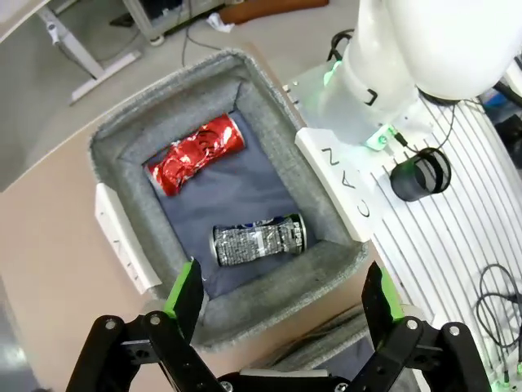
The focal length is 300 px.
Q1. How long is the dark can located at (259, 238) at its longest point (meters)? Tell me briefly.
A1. Maybe 0.116 m.

